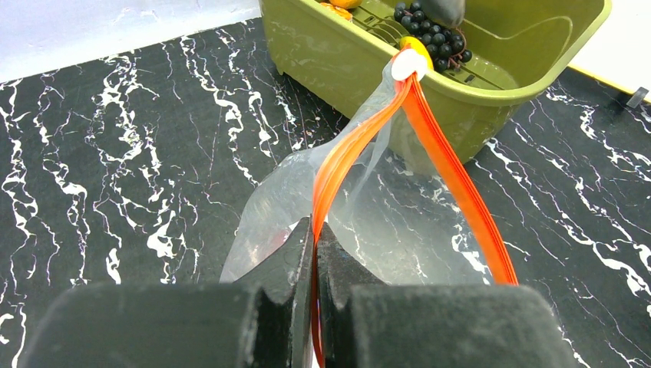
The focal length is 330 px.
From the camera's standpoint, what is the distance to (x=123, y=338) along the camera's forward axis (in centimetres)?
3.1

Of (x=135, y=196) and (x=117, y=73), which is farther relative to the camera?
(x=117, y=73)

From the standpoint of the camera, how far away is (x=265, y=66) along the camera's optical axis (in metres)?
0.52

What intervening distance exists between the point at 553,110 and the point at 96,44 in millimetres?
719

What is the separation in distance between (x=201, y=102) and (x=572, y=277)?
0.52 meters

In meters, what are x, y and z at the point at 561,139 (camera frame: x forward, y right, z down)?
(0.471, 0.347, -0.069)

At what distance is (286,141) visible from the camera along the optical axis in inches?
17.83

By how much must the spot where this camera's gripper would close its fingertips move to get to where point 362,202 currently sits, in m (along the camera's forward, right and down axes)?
(0.256, 0.055, 0.000)

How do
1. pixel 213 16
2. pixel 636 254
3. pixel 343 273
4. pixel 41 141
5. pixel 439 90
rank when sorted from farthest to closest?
pixel 213 16 → pixel 41 141 → pixel 636 254 → pixel 439 90 → pixel 343 273

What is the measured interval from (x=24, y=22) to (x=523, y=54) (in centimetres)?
70.8

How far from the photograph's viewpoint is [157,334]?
3.1 centimetres

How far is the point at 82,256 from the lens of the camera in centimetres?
36.5

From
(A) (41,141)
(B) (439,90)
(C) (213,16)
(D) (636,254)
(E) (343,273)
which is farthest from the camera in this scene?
(C) (213,16)

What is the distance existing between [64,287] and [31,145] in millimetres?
215

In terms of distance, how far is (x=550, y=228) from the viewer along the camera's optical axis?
1.320ft

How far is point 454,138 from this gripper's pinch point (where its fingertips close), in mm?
246

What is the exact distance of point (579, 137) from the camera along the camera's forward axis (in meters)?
0.47

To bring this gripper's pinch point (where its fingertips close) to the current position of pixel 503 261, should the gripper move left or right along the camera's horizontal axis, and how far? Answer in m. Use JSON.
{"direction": "right", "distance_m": 0.100}

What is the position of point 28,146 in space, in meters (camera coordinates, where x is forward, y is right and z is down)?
(0.434, -0.386, -0.054)

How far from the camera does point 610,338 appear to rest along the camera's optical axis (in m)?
0.34

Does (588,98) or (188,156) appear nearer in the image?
(188,156)

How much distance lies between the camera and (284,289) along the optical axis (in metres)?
0.08

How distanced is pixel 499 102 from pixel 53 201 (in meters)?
0.50

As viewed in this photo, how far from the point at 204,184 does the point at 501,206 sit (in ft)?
1.23

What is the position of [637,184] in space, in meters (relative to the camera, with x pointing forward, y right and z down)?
(0.437, 0.424, -0.004)

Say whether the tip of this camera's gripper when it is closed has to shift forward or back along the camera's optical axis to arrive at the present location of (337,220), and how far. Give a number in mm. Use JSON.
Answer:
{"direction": "forward", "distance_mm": 243}
